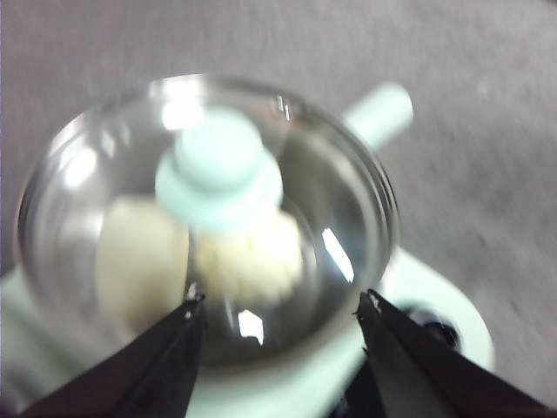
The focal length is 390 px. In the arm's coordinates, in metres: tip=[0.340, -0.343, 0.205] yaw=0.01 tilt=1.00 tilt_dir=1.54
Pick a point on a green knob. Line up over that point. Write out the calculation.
Green knob: pixel (218, 170)
Where the gripper would land: (278, 363)
Error right in the picture ≈ -0.026 m
Error up in the picture ≈ 0.043 m
Picture right, in the arm's axes = (cos(yaw), sin(yaw)) = (cos(0.01), sin(0.01)) = (1.000, 0.010)
Picture up, in the arm's axes = (-sin(yaw), cos(yaw)) = (-0.010, 1.000)
Move = error right · picture right + error up · picture up = -0.026 · (1.000, 0.010) + 0.043 · (-0.010, 1.000) = (-0.026, 0.043) m
New position = tip + move = (0.340, -0.343) + (-0.026, 0.043) = (0.314, -0.300) m
Length of the move = √((-0.026)² + 0.043²) = 0.050 m
Lined up to begin with (within 0.02 m)? 0.050 ≥ 0.02, so no
